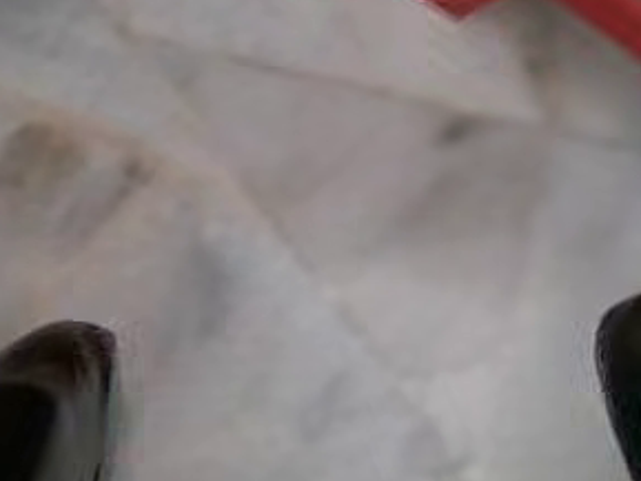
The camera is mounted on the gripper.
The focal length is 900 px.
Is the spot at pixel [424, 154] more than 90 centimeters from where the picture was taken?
Nope
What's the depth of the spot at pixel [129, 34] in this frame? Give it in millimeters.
643 millimeters
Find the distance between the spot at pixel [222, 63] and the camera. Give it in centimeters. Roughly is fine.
65 centimeters
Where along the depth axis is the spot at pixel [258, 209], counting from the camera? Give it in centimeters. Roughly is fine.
65 centimeters
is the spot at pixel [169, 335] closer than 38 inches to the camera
Yep
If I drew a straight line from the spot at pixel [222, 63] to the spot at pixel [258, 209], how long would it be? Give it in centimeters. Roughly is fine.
11 centimeters
